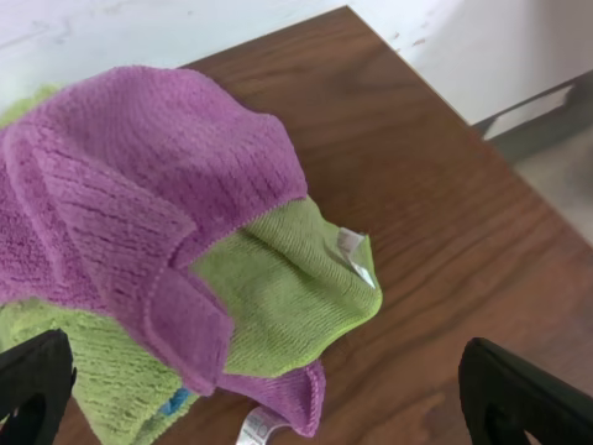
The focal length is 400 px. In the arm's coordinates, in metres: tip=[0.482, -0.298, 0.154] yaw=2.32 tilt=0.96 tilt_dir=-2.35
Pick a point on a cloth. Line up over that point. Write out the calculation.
Cloth: pixel (75, 214)
Spot straight below the gripper: (275, 414)
Gap right in the image ≈ -0.070 m
Gap up in the image ≈ 0.057 m
Image right, in the arm's axes = (cos(yaw), sin(yaw)) = (cos(2.32), sin(2.32)) = (-0.681, 0.732)
Image up, in the arm's axes = (-sin(yaw), cos(yaw)) = (-0.732, -0.681)
Move = gap right * image right + gap up * image up = -0.070 * (-0.681, 0.732) + 0.057 * (-0.732, -0.681) = (0.006, -0.090) m
Target = tip + move = (0.482, -0.298) + (0.006, -0.090) = (0.488, -0.388) m
Distance to move = sqrt(0.006^2 + (-0.090)^2) = 0.090 m
Already lined up (within 0.02 m)? 0.090 >= 0.02, so no
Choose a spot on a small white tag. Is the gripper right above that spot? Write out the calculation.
Small white tag: pixel (262, 422)
Spot straight below the gripper: (275, 414)
Gap right in the image ≈ -0.008 m
Gap up in the image ≈ -0.004 m
Image right, in the arm's axes = (cos(yaw), sin(yaw)) = (cos(2.32), sin(2.32)) = (-0.681, 0.732)
Image up, in the arm's axes = (-sin(yaw), cos(yaw)) = (-0.732, -0.681)
Move = gap right * image right + gap up * image up = -0.008 * (-0.681, 0.732) + (-0.004) * (-0.732, -0.681) = (0.008, -0.003) m
Target = tip + move = (0.482, -0.298) + (0.008, -0.003) = (0.490, -0.301) m
Distance to move = sqrt(0.008^2 + (-0.003)^2) = 0.009 m
Lined up (within 0.02 m)? 0.009 < 0.02, so yes
